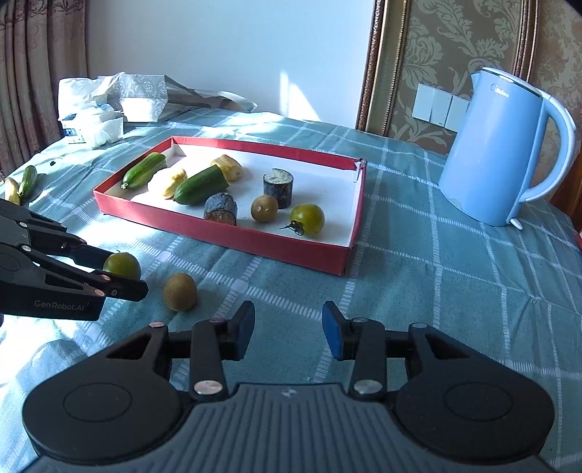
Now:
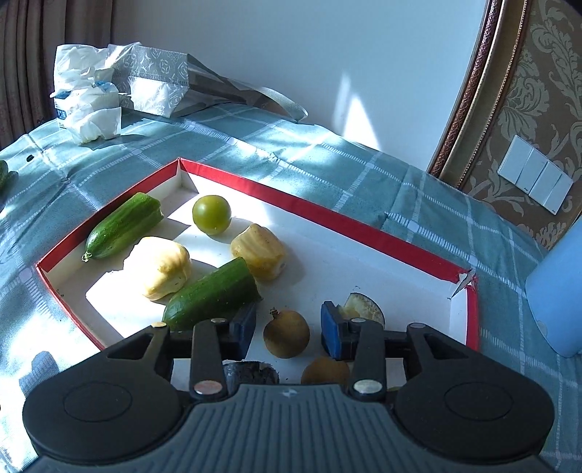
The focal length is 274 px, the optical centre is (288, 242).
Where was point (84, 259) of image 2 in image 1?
[123, 187]
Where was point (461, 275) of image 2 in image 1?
[356, 163]
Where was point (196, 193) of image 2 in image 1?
[185, 156]
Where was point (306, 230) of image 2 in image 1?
[253, 159]
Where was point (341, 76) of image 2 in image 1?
[279, 73]
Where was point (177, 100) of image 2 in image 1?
[161, 109]
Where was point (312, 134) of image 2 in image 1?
[260, 117]
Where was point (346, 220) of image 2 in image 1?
[275, 147]
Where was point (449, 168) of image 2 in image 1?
[371, 122]
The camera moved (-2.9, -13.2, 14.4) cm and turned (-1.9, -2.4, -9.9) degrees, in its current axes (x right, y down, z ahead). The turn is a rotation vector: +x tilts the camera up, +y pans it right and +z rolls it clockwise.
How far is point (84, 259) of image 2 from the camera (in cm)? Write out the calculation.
Match in image 1: (123, 187)
Lens distortion: too large to triangulate
Depth ≈ 17.1 cm
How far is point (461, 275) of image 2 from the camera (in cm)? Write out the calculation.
Match in image 1: (356, 163)
Lens distortion: too large to triangulate
Depth ≈ 21.2 cm
